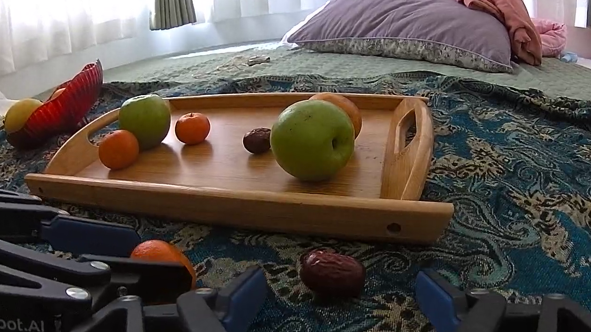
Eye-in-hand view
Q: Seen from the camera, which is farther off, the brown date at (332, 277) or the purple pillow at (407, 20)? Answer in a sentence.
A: Of the pair the brown date at (332, 277) and the purple pillow at (407, 20), the one farther out is the purple pillow.
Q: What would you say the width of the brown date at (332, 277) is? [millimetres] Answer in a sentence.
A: Width-wise, the brown date at (332, 277) comes in at 31 millimetres.
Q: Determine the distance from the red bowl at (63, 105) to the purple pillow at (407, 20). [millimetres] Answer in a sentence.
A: Taking depth into account, the red bowl at (63, 105) and the purple pillow at (407, 20) are 817 millimetres apart.
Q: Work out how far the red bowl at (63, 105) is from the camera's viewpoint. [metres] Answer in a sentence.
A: In camera coordinates, the red bowl at (63, 105) has a depth of 0.39 metres.
